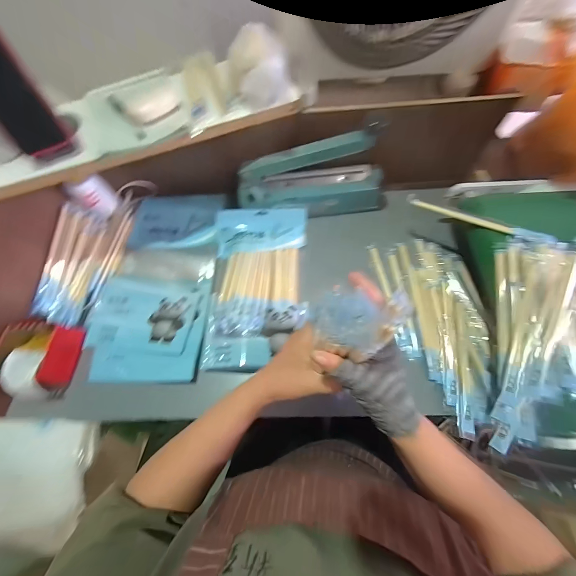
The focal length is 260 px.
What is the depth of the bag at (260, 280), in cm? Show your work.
Edges: (267, 208), (250, 372)
Physical size ≈ 31.4 cm
Size in pixels = √((267 − 250)² + (372 − 208)²) = 165 px
Distance = focal length × physical size / size in pixels = 260 × 31.4 / 165 = 49.5 cm
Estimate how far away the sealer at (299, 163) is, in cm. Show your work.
Edges: (237, 189), (381, 172)
Physical size ≈ 29.6 cm
Size in pixels = √((381 − 237)² + (189 − 172)²) = 145 px
Distance = focal length × physical size / size in pixels = 260 × 29.6 / 145 = 53.1 cm
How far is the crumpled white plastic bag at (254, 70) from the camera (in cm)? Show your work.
Edges: (258, 22), (258, 109)
Physical size ≈ 14.1 cm
Size in pixels = 109 − 22 = 87 px
Distance = focal length × physical size / size in pixels = 260 × 14.1 / 87 = 42.1 cm
